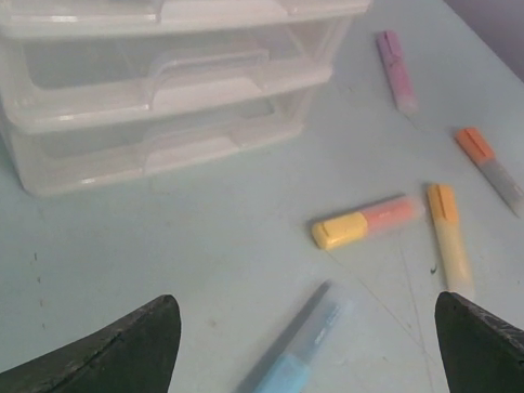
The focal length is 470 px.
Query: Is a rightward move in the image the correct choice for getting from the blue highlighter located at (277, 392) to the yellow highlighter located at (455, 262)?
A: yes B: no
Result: A
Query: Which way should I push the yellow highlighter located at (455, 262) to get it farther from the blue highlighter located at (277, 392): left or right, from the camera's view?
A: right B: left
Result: A
